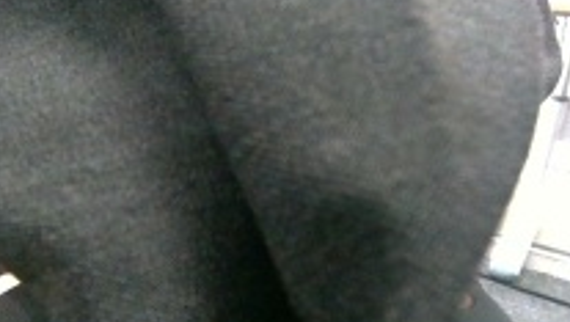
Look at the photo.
Point column 45, row 125 or point column 543, row 262: which one is farther away from the camera?
=> Given point column 45, row 125 and point column 543, row 262, the farther one from the lens is point column 543, row 262.
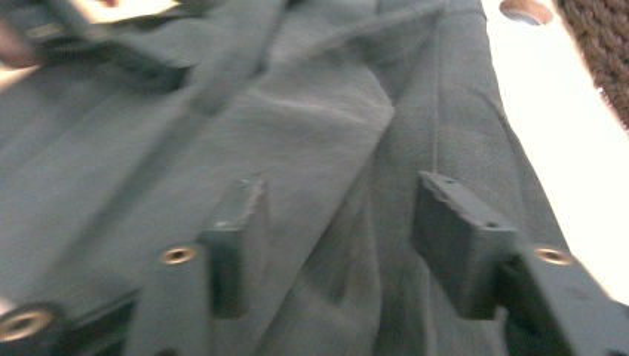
Point column 30, row 21 or point column 586, row 229: which one is farther away from the camera?
=> Given point column 30, row 21 and point column 586, row 229, the farther one from the lens is point column 586, row 229.
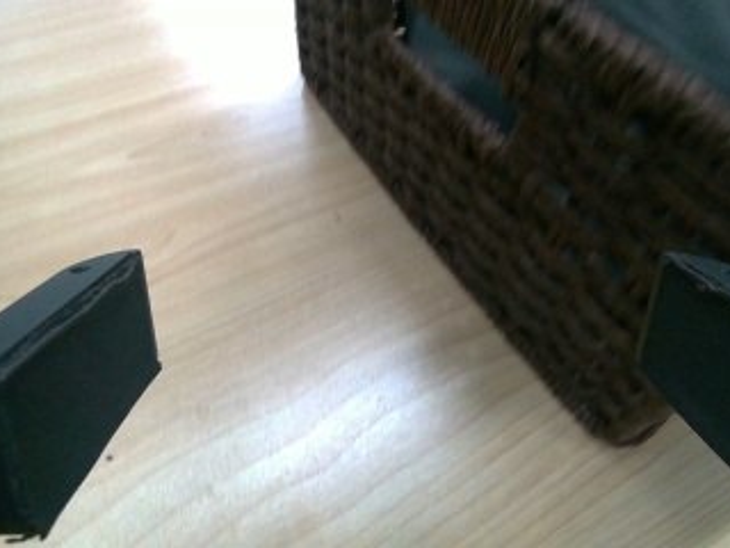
Point column 35, row 37 or the basket at column 518, row 215: which one is farther away from the camera?
=> Given point column 35, row 37 and the basket at column 518, row 215, the farther one from the lens is point column 35, row 37.
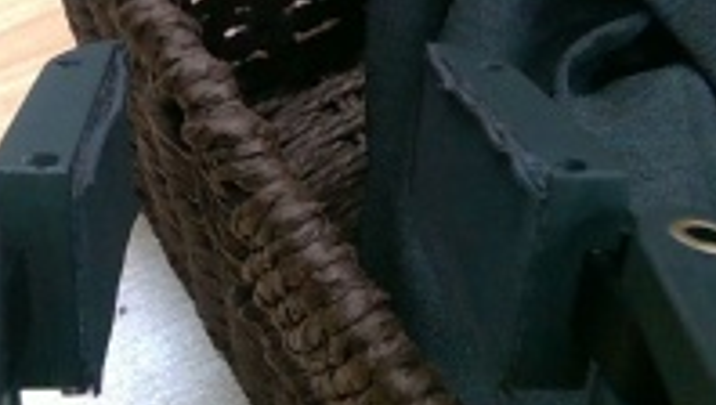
Point column 106, row 95 or point column 276, row 5: which one is farther away from the camera?
=> Given point column 106, row 95 and point column 276, row 5, the farther one from the lens is point column 276, row 5.
